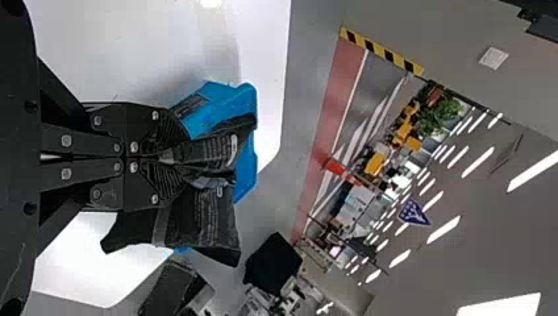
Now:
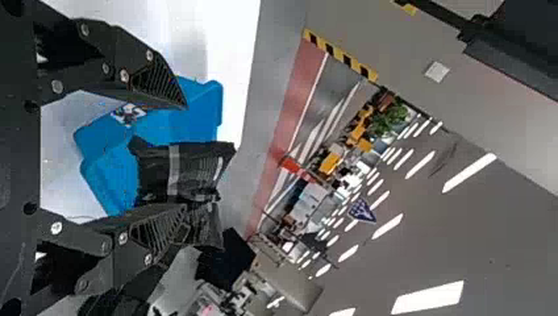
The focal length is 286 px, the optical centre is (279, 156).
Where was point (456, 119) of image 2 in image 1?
[519, 108]
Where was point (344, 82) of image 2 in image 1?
[387, 79]
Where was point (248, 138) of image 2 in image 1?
[288, 139]
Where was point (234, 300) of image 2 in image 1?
[283, 305]
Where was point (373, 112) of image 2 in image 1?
[420, 108]
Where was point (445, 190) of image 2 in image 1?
[510, 188]
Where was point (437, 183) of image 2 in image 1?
[500, 181]
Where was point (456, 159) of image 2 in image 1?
[521, 154]
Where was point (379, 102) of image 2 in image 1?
[427, 97]
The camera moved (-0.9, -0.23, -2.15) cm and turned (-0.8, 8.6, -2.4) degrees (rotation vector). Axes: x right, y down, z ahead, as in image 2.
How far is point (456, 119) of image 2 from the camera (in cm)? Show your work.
Match in image 1: (519, 108)
Lens distortion: small
With the camera's turn undone = (519, 108) rotated by (0.8, -8.6, 2.4) degrees = (456, 117)
Disparity in y = 117 - 119 = -2 px, too small to triangulate
Estimated depth: about 224.3 cm
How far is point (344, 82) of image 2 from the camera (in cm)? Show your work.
Match in image 1: (387, 79)
Lens distortion: small
With the camera's turn undone = (387, 79) rotated by (0.8, -8.6, 2.4) degrees = (344, 82)
Disparity in x = 344 - 344 = 0 px, too small to triangulate
Estimated depth: about 538.4 cm
